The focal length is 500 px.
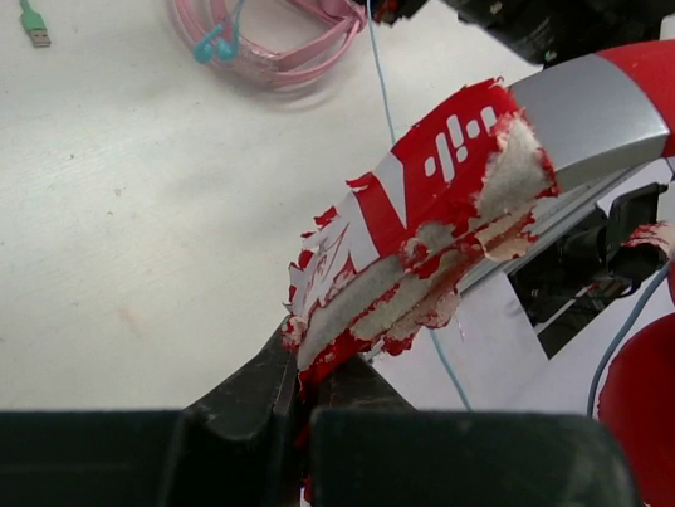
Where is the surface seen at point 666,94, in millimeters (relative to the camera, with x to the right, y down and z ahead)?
(45, -22, 68)

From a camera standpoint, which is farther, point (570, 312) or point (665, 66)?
point (570, 312)

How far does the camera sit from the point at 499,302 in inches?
22.01

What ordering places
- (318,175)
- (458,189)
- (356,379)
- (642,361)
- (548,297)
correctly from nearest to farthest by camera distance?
(458,189) < (356,379) < (642,361) < (318,175) < (548,297)

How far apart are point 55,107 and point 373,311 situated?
427 millimetres

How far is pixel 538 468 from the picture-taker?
0.104 feet

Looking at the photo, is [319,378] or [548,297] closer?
[319,378]

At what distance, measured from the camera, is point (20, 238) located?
37.9 cm

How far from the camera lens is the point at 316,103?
52.1 cm

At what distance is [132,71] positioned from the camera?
0.446 m

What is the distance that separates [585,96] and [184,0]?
47.8 centimetres

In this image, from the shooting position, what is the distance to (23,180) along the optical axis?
1.276ft

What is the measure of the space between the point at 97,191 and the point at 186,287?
4.23 inches

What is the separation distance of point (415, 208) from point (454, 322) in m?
0.472

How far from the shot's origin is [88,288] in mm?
390

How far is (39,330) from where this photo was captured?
0.369 m

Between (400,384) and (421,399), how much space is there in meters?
0.029

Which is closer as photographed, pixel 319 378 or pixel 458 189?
pixel 458 189

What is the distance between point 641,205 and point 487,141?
0.511m

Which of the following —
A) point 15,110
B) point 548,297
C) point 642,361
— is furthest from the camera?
point 548,297

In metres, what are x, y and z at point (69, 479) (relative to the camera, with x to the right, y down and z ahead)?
(-0.018, 0.015, 0.032)

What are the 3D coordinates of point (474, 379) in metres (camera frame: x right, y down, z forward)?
(0.147, 0.134, 0.522)

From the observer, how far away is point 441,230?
73mm
